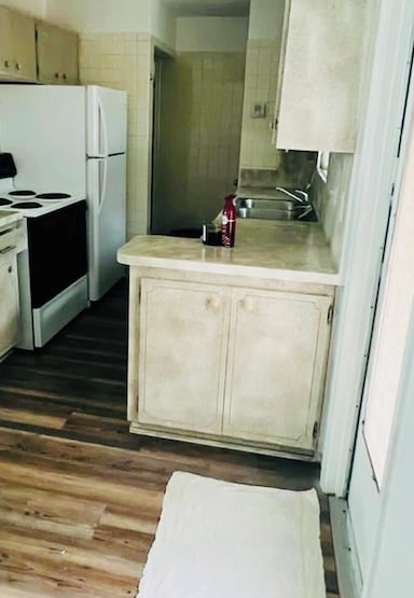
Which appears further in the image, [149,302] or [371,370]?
[149,302]

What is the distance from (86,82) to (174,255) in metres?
3.23

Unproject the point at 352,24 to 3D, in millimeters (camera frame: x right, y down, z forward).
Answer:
(516, -979, 2293)

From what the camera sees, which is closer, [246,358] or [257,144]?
[246,358]

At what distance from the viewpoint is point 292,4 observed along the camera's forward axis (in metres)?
2.29

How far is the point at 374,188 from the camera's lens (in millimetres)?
2134

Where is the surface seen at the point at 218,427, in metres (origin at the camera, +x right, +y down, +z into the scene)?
(0.05, 0.60, 2.73)

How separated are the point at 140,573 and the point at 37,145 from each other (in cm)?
329

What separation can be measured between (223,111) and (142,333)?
433cm

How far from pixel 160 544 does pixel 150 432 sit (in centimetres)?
83

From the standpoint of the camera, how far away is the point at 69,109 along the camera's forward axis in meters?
4.24

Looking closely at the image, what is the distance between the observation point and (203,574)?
1.95 metres

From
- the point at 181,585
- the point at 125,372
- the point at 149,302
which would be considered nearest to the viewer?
the point at 181,585

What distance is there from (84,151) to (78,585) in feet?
10.3

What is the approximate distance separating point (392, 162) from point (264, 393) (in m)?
1.09

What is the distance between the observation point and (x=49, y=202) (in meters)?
4.01

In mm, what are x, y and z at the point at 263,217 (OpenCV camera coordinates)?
(390, -562, 4275)

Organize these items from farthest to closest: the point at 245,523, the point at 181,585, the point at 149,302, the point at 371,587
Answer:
the point at 149,302, the point at 245,523, the point at 181,585, the point at 371,587

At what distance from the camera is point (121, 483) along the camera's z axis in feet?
8.05

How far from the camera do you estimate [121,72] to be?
5.19 m

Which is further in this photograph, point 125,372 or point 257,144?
point 257,144

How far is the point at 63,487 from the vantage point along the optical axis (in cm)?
239

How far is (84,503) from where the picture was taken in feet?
7.53
